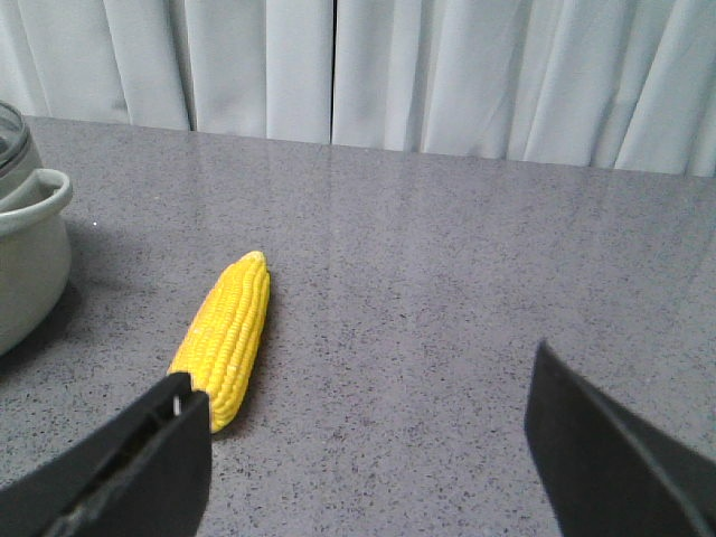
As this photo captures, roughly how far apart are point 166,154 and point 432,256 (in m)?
0.383

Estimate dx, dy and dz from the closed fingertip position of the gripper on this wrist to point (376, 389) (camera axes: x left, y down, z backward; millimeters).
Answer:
(-13, 65, -282)

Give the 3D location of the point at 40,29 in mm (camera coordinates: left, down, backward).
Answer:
(407, -293, -720)

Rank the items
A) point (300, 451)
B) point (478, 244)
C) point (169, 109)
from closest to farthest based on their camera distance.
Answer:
point (300, 451) < point (478, 244) < point (169, 109)

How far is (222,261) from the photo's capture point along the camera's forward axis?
522mm

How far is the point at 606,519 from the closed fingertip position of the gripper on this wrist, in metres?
0.049

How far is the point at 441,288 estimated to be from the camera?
1.661ft

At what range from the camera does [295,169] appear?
70.2 centimetres

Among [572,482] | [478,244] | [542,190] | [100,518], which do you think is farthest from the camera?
[542,190]

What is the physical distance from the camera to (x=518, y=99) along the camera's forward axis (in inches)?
28.41

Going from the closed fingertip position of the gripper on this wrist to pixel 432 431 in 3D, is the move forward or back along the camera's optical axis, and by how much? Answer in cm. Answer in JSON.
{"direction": "forward", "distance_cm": 25.4}

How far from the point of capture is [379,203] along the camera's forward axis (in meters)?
0.640

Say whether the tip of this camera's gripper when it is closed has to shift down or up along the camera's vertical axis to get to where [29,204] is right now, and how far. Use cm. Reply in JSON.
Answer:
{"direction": "up", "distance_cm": 6.6}

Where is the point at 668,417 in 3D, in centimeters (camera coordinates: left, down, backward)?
(-22.2, 11.5, -39.3)

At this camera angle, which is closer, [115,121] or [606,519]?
[606,519]

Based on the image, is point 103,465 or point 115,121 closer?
point 103,465

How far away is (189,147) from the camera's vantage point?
739 mm

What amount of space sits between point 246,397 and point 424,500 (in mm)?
138

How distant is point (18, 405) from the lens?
368mm

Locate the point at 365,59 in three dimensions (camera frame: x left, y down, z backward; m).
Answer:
(-0.013, -0.251, -0.710)

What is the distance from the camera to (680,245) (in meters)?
0.596

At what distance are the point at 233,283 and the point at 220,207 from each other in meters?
0.208

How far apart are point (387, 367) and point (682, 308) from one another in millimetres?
288

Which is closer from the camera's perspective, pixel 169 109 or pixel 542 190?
pixel 542 190

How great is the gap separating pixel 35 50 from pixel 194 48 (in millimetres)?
217

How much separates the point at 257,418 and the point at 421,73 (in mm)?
516

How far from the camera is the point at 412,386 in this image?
0.402 meters
